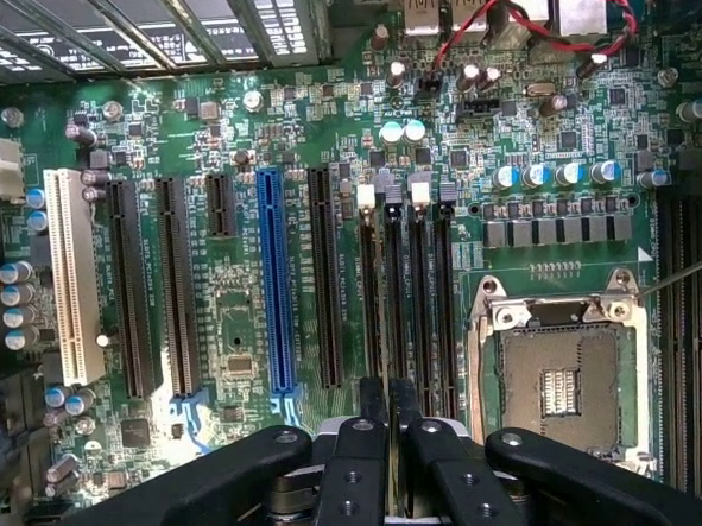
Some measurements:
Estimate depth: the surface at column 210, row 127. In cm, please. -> around 19.5 centimeters
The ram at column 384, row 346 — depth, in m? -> around 0.194 meters
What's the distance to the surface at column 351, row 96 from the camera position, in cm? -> around 19.4 centimeters
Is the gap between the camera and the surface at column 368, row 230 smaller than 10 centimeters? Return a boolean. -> false
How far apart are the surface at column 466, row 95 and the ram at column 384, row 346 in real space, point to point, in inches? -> around 4.3 inches
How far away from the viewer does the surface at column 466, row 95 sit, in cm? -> around 19.3 centimeters
